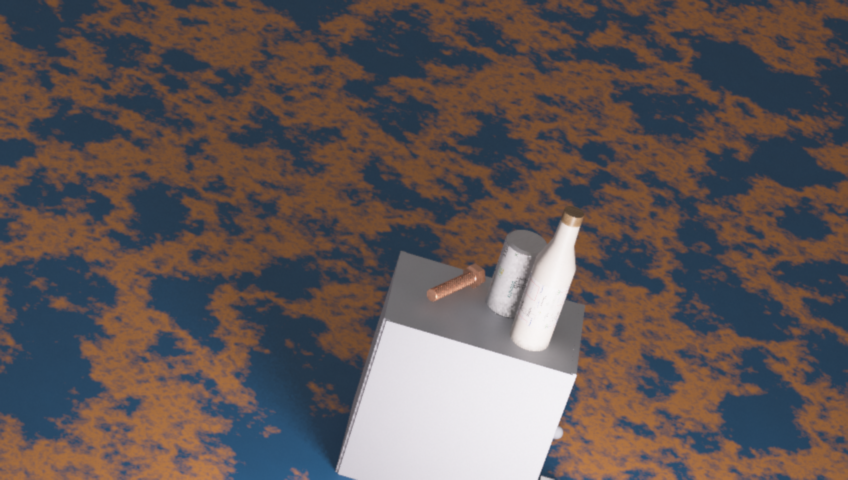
- I'd like to know the distance between the bolt at (458, 283) and the can at (513, 272).
- Between the bolt at (458, 283) and the can at (513, 272), the distance is 0.10 m.
- How far away from the viewer does point (465, 458) sit?
- From the viewpoint of this photo, point (465, 458) is 3.75 m away.
- Depth to the bottle at (547, 285), please.
- From the lens, the bottle at (547, 285) is about 3.60 m away.
- The can at (513, 272) is it farther from camera than point (8, 89)? Yes or no?
- No
- For this image, determine the depth of the bolt at (458, 283).
- The camera's distance to the bolt at (458, 283) comes out to 3.72 m.
- In the actual world, point (573, 331) is how far from the bottle at (547, 285)?
- The bottle at (547, 285) lies at a distance from point (573, 331) of about 0.16 m.
- How far does point (448, 449) lie from the point of view of this shot?
- From where the picture was taken, point (448, 449) is about 3.74 m away.
- camera-to-point (797, 196) minus camera-to-point (573, 331)?
- The front-to-back separation from point (573, 331) back to point (797, 196) is 1.14 m.
